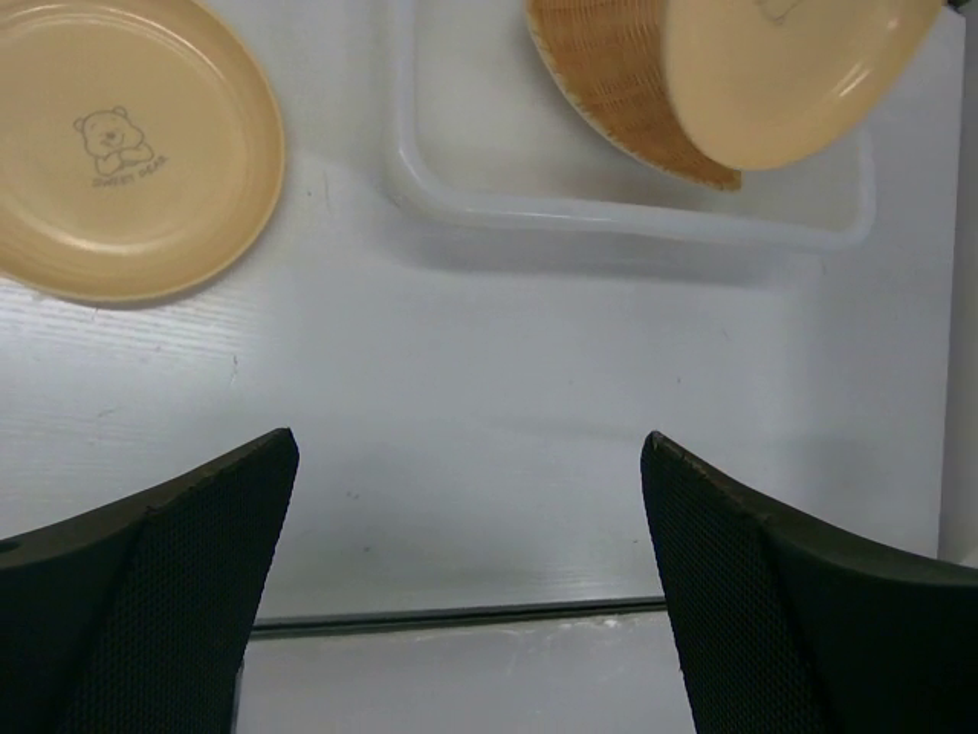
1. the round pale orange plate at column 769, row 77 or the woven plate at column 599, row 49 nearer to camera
The round pale orange plate.
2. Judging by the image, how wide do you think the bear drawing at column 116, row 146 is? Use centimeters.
The bear drawing at column 116, row 146: about 3.2 cm.
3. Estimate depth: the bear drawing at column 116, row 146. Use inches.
I'd say 14.3 in.
